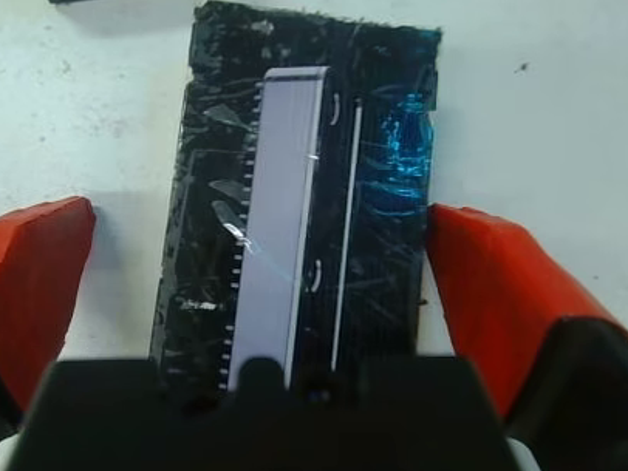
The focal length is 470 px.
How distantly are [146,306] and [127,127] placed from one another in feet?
0.157

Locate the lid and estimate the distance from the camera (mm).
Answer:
(296, 224), 96 mm

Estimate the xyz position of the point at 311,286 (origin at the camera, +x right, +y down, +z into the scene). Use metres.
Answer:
(-0.001, 0.010, 0.095)

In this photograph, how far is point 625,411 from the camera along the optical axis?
0.224ft

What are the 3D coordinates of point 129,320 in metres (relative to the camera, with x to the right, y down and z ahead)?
(-0.048, 0.022, 0.115)

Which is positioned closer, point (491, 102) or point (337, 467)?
point (337, 467)

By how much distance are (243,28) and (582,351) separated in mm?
87

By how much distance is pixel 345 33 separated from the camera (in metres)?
0.102

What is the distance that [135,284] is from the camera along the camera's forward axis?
116 mm

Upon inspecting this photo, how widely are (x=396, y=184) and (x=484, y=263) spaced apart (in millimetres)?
24

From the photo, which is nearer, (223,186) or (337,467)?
(337,467)

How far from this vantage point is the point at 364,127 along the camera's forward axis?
101mm

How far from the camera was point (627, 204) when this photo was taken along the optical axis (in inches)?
5.51

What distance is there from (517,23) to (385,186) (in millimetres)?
76

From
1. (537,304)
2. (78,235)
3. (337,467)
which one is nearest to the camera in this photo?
(337,467)

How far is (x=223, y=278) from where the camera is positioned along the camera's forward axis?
0.094 meters

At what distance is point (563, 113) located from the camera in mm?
140

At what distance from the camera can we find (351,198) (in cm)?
9.9
